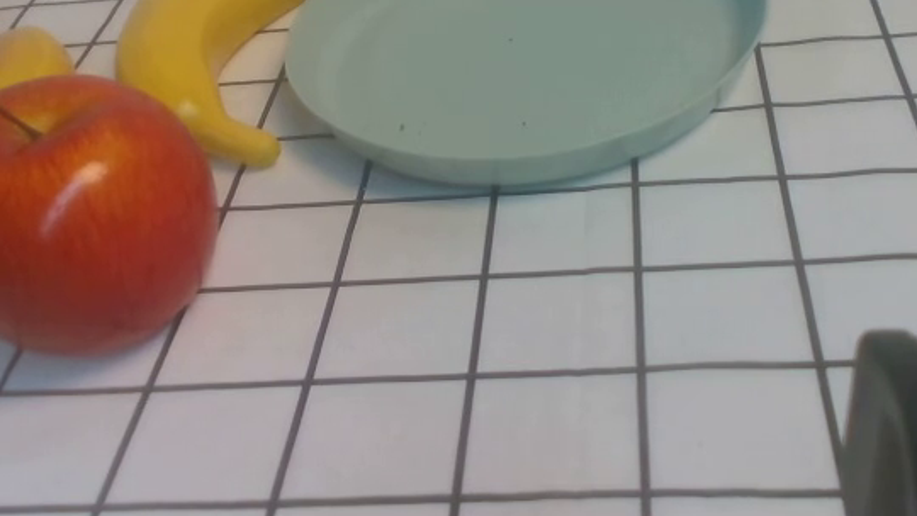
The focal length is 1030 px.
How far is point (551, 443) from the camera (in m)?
0.272
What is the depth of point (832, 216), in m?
0.322
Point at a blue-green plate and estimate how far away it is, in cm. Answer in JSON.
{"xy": [527, 43], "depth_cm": 41.1}
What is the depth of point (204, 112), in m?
0.370
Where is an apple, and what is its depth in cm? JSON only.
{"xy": [107, 192], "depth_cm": 28.5}
